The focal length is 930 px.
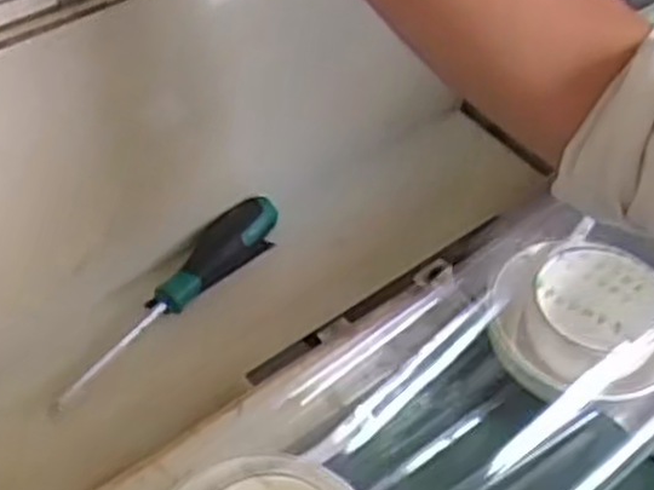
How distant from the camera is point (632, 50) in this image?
0.41 m

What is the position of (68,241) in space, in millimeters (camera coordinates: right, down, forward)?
(-167, -2, 598)

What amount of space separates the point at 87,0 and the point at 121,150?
0.14m

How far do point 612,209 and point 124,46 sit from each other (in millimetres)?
280

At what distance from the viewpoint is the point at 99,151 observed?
1.898 feet

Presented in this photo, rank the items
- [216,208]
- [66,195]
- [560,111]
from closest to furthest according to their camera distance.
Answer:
[560,111] < [66,195] < [216,208]

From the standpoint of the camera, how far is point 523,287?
0.52 m

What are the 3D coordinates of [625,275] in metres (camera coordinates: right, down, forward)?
(0.166, 0.017, 0.517)

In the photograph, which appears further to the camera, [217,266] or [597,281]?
[217,266]

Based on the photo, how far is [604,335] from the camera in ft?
1.63

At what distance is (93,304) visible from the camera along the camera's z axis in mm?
623

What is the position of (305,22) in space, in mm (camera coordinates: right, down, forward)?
(-13, -136, 565)

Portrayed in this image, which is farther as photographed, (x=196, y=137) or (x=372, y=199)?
(x=372, y=199)

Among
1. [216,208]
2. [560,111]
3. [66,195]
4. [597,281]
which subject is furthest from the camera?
[216,208]

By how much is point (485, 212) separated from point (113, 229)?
0.912ft

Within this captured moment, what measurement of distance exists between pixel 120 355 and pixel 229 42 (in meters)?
0.21

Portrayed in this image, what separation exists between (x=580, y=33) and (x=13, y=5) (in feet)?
0.88

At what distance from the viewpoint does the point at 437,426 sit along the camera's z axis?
1.677ft

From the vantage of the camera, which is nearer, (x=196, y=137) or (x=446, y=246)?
(x=196, y=137)

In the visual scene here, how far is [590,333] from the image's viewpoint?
0.50m

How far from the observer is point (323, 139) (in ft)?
2.16

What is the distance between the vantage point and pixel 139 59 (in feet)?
1.76

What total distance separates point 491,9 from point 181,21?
0.20 m
